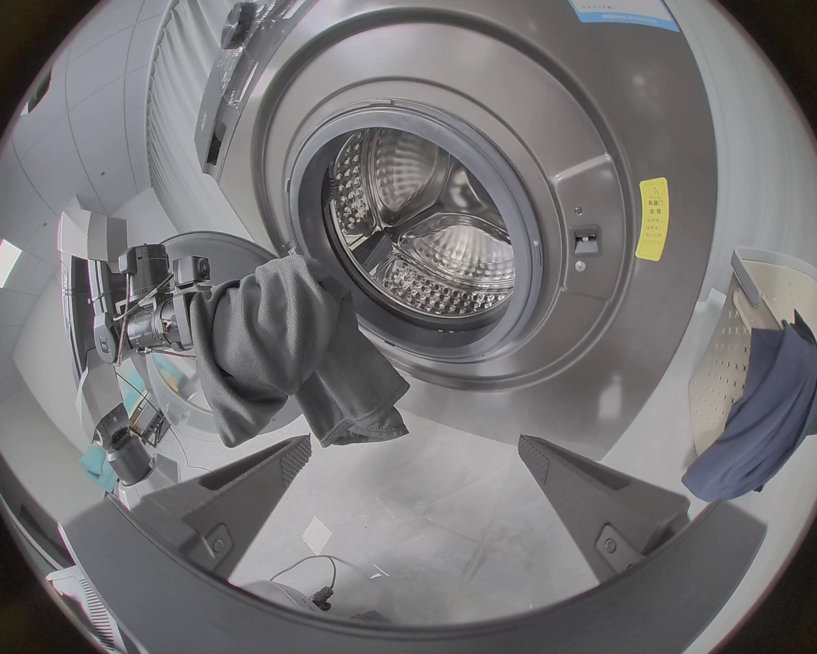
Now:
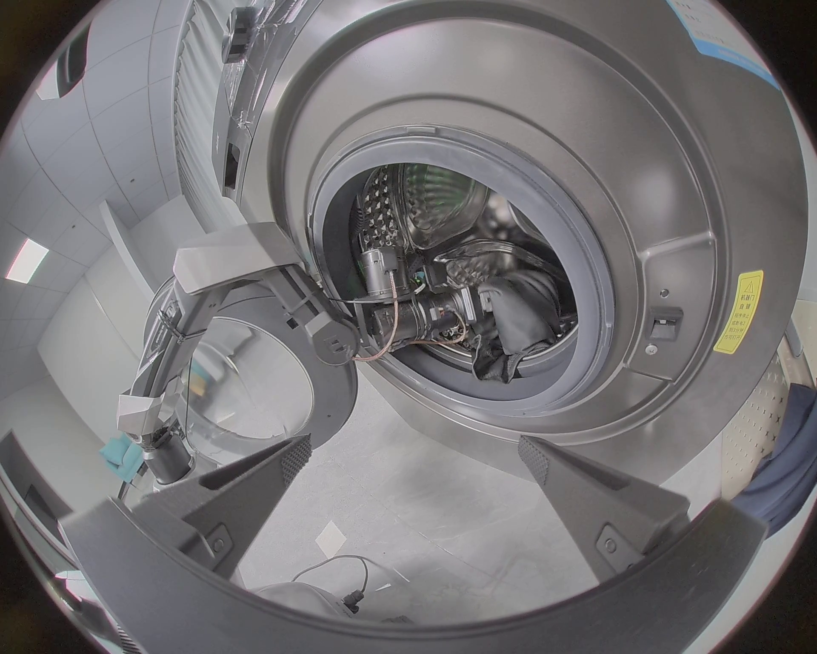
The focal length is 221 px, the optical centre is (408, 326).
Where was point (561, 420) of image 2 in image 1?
[520, 362]
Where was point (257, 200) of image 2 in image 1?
[238, 172]
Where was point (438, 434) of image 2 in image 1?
[411, 403]
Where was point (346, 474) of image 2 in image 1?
[324, 454]
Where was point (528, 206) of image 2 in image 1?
[458, 151]
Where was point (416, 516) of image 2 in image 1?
[394, 486]
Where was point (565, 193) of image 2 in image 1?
[485, 139]
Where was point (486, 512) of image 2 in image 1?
[462, 477]
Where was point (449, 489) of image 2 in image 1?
[424, 458]
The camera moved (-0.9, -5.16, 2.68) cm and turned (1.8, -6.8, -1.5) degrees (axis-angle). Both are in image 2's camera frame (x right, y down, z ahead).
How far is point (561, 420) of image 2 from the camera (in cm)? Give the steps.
Same point in image 1: (520, 362)
Lens distortion: too large to triangulate
Estimated depth ≈ 19.7 cm
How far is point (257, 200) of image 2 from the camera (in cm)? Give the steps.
Same point in image 1: (238, 172)
Lens distortion: too large to triangulate
Estimated depth ≈ 24.1 cm
